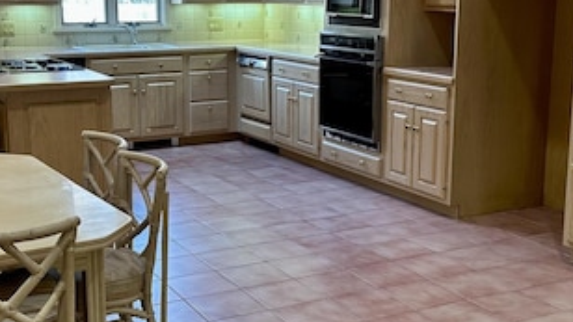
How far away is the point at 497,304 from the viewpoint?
157 inches

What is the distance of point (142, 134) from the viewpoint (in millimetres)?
7291

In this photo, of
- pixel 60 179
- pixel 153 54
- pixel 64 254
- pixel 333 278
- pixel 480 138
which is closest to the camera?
pixel 64 254

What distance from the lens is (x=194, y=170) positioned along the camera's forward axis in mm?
6650

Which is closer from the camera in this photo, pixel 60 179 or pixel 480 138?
pixel 60 179

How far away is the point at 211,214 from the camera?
5402 millimetres

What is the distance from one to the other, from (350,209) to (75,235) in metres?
3.48

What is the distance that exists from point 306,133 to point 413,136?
1.33 m

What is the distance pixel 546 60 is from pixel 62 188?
361cm

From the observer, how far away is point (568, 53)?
5.39 meters

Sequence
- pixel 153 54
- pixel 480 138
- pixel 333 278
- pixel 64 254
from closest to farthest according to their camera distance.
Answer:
pixel 64 254 < pixel 333 278 < pixel 480 138 < pixel 153 54

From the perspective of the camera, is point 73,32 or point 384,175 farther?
point 73,32

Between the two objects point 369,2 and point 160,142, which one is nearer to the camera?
point 369,2

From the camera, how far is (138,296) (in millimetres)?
2981

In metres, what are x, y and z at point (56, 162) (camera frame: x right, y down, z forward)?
(-1.33, 0.01, 4.76)

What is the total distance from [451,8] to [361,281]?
7.16ft

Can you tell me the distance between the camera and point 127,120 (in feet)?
23.5

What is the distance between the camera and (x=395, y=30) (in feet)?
18.5

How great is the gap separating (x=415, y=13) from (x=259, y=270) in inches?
90.7

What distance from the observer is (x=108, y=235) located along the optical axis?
2.52 metres

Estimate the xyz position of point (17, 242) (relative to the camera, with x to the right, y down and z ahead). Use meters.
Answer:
(-0.73, 0.22, 2.24)

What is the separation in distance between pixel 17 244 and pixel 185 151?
5.03 m

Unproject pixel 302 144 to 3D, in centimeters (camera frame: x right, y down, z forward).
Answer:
(13, -14, 672)
